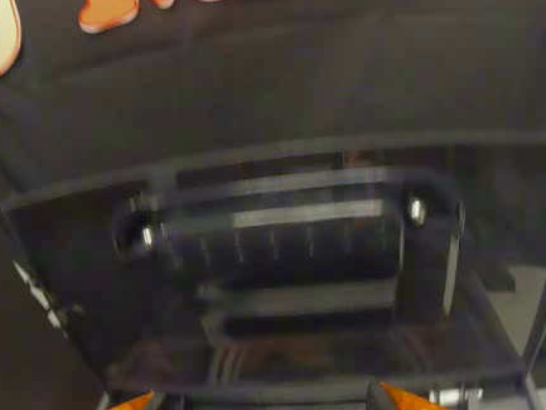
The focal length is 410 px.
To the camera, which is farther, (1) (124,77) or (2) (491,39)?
(1) (124,77)

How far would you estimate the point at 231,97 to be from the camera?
70.1 cm

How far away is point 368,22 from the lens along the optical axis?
594mm

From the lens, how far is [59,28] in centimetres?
67.3

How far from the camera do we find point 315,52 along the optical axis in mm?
635

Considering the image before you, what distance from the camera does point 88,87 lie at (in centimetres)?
73.6

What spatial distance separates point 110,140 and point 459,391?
778 mm

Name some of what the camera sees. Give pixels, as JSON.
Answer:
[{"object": "washing machine lid", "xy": [291, 270]}]

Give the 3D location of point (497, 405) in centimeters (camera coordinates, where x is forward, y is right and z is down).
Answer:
(29.4, 20.8, 20.4)

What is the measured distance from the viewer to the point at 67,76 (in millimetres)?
729

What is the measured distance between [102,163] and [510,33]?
840 millimetres

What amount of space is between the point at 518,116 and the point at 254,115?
475 millimetres

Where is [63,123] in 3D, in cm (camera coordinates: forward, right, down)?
(79.2, -44.5, -20.9)

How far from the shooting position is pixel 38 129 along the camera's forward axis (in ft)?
2.666

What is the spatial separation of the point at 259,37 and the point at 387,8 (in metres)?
0.218

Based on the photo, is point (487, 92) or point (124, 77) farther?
point (124, 77)

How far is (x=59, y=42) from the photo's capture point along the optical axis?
0.689m

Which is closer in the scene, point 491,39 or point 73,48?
point 491,39
